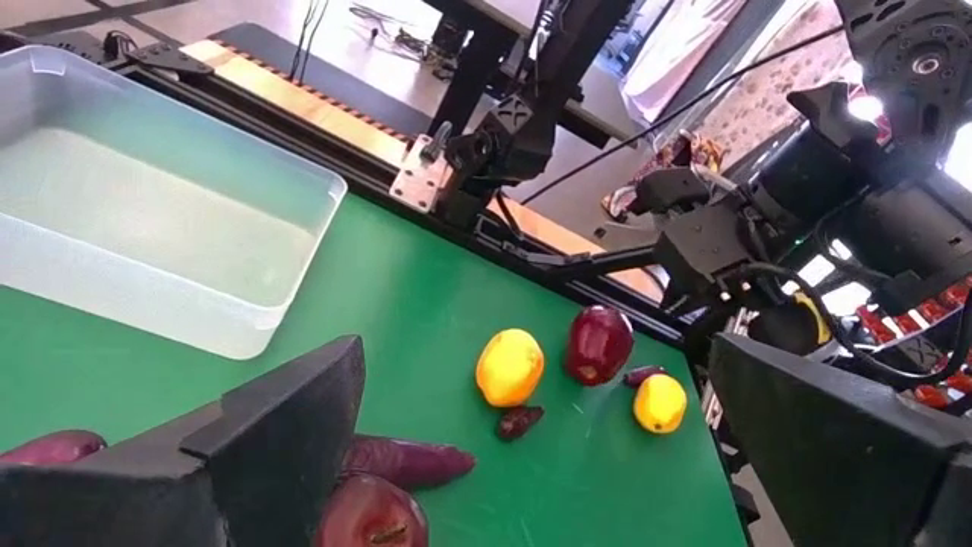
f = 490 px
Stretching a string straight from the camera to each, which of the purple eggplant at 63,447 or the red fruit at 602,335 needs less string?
the purple eggplant
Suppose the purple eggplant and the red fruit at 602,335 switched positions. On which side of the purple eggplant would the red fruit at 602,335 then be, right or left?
left
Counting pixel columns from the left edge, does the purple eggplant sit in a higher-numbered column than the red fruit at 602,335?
no
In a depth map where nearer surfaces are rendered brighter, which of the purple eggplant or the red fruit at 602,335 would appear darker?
the red fruit
